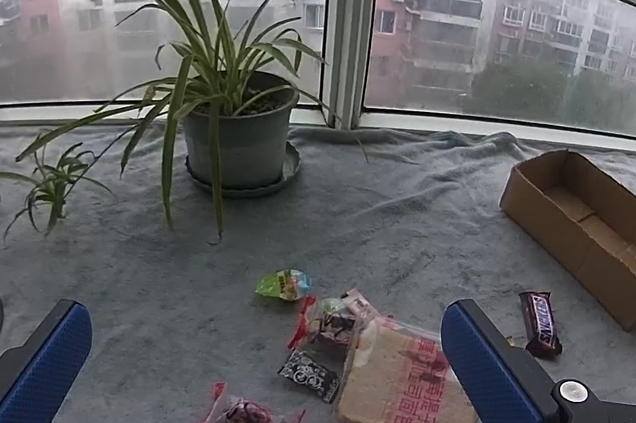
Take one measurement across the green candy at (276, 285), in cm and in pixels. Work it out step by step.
Real size ≈ 5.0 cm
Edges: (256, 285), (309, 285)
Size in pixels = 309 − 256 = 53 px
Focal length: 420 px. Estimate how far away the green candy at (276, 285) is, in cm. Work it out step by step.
Distance = focal length × real size ÷ size in pixels = 420 × 5.0 ÷ 53 = 39.6 cm
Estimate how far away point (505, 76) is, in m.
0.617
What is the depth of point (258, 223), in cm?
46.8
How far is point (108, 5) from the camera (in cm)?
58.6
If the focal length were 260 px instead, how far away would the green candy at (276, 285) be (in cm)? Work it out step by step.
Distance = focal length × real size ÷ size in pixels = 260 × 5.0 ÷ 53 = 24.5 cm
